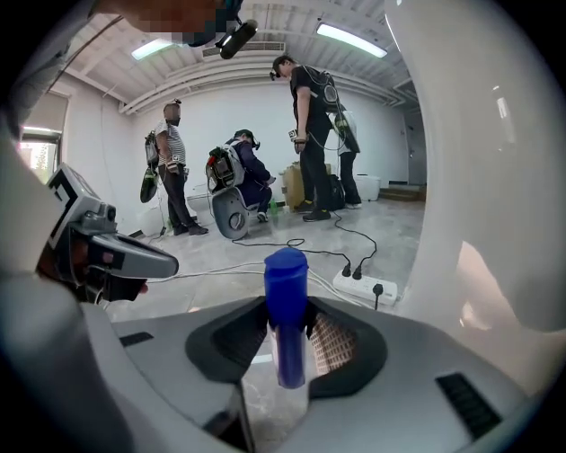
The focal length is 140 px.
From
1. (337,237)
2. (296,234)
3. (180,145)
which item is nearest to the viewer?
(337,237)

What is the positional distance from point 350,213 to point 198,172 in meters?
2.602

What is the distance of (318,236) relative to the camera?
944 millimetres

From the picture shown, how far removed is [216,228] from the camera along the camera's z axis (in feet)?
5.066

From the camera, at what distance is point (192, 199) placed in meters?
1.567

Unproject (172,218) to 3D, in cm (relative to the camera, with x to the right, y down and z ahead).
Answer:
(-141.9, -10.4, 148.7)

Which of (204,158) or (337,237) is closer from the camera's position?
(337,237)

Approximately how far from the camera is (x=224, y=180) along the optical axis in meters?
1.097

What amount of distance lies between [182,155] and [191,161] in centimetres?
100.6

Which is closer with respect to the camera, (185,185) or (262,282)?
(262,282)

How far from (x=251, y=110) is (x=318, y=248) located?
273.2cm

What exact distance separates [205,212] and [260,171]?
1093 mm

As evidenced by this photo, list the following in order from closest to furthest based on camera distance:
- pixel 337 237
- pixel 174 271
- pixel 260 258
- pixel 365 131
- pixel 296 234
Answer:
pixel 174 271, pixel 260 258, pixel 337 237, pixel 296 234, pixel 365 131

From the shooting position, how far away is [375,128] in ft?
8.091

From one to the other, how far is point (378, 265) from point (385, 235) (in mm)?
414

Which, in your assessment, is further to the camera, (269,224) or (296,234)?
(269,224)

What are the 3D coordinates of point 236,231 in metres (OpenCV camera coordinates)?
(-0.391, 0.041, 1.116)

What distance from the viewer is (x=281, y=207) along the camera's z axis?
255.1cm

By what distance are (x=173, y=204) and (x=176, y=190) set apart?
0.538ft

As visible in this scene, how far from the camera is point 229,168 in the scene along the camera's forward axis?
1072 mm

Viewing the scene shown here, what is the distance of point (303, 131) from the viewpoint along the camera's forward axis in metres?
1.048

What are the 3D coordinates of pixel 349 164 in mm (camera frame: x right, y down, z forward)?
(876, -842, 1614)

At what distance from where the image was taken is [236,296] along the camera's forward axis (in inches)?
18.52
